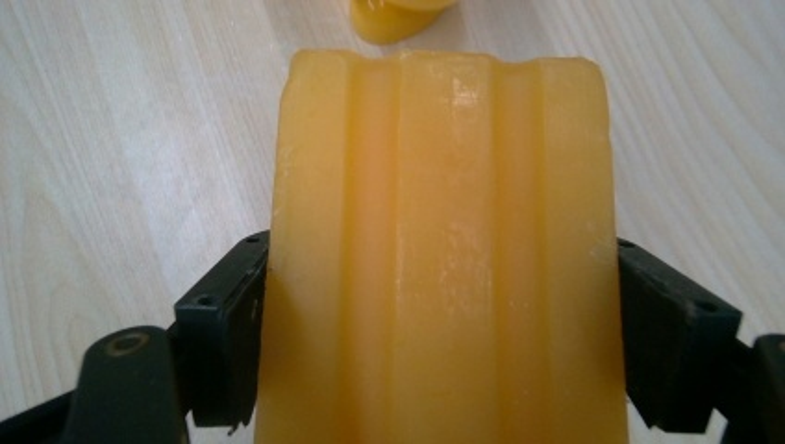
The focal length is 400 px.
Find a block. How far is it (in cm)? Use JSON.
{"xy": [445, 250], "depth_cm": 7.5}
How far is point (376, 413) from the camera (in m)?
0.072
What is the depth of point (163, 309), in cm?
15.3
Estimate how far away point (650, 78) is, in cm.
17.8
